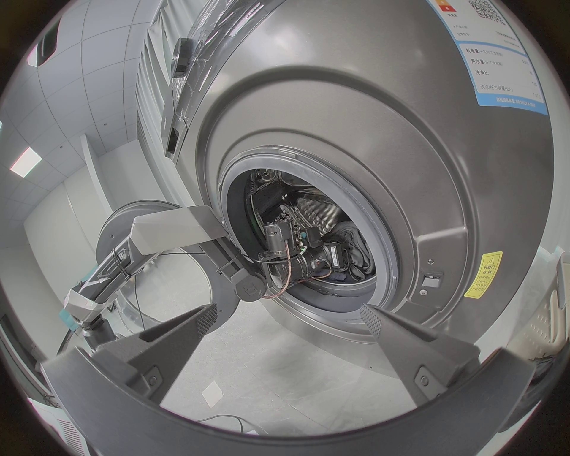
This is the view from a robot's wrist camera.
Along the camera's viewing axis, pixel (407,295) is 135 mm out.
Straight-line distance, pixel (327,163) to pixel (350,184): 26 mm.
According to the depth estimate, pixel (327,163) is 121 mm from the camera.
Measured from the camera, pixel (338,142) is 105 mm away.
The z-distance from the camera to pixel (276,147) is 139 mm.
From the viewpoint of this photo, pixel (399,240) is 114 mm away.
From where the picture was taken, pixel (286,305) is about 392 mm away.
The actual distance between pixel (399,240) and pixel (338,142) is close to 96 mm.
